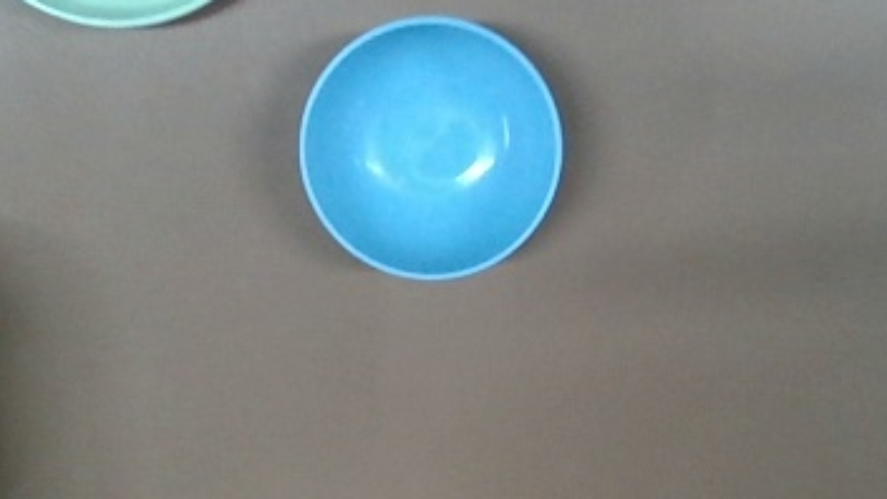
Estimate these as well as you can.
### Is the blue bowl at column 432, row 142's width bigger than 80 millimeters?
Yep.

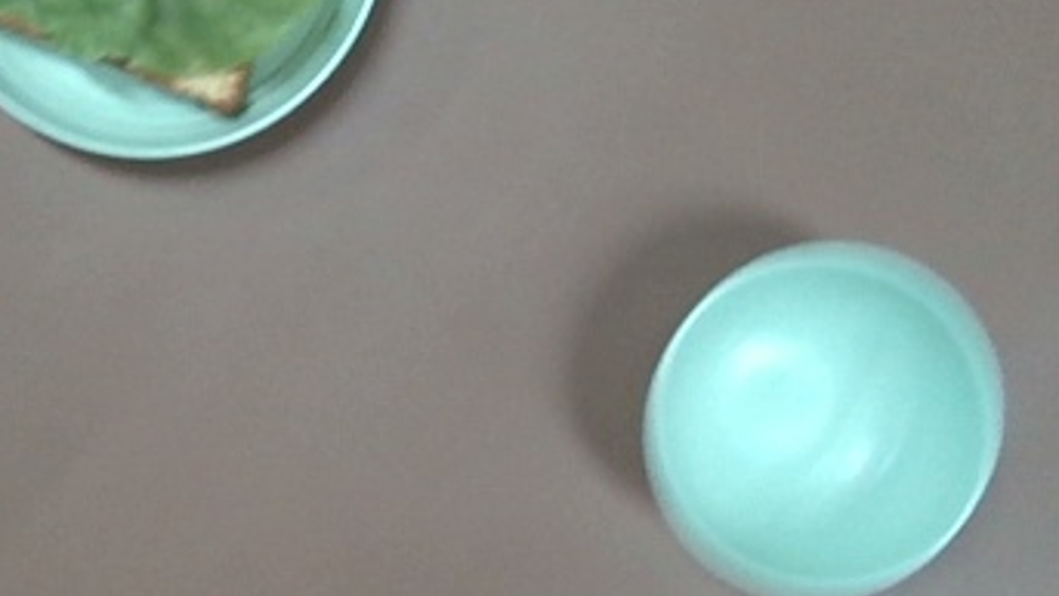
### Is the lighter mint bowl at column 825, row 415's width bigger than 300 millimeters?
Nope.

